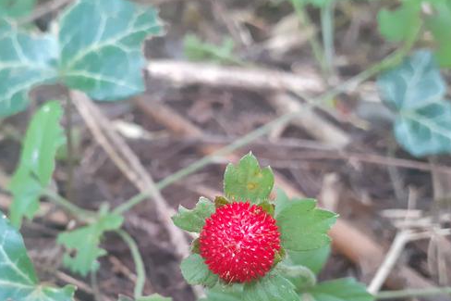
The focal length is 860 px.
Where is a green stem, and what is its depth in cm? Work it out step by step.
Pixel: (262, 131)
Endpoints: (113, 211), (404, 53)
Apparent size = sqrt((404 - 113)^2 + (211 - 53)^2) = 331 px
Real size ≈ 6.6 cm
Distance = focal length * real size / apparent size = 860 * 6.6 / 331 = 17.1 cm
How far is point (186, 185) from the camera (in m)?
0.18
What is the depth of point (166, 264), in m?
0.16
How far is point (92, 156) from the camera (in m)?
0.18
